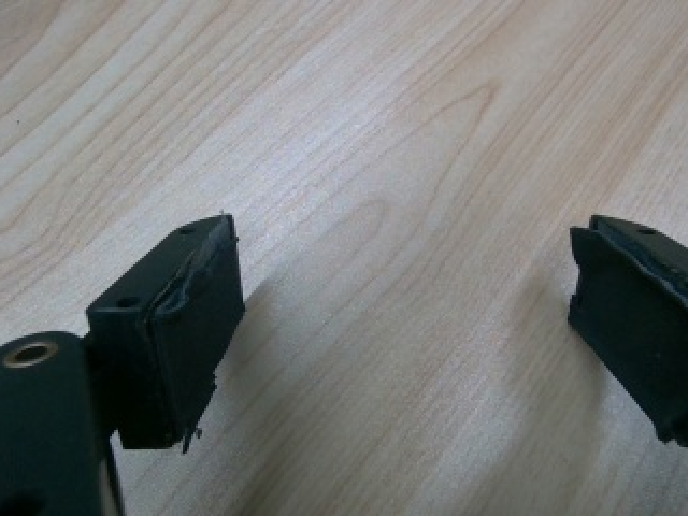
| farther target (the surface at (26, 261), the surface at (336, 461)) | the surface at (26, 261) |
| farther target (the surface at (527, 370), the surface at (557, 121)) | the surface at (557, 121) |
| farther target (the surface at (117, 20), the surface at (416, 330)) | the surface at (117, 20) |
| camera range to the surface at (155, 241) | 11.3 centimetres |
